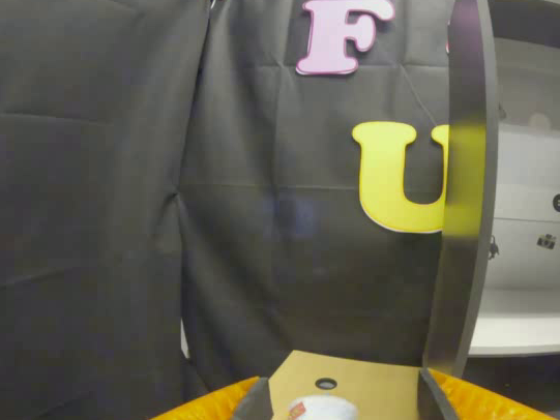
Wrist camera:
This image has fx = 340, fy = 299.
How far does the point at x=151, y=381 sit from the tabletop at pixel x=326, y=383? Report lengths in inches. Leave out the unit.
20.9

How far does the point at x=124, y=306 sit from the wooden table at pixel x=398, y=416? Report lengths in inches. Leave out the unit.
30.0

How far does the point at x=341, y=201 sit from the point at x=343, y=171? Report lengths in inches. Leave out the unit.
3.6

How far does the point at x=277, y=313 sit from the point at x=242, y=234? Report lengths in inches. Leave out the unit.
11.4

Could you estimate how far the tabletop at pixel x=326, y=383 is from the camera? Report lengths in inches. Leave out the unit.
30.3

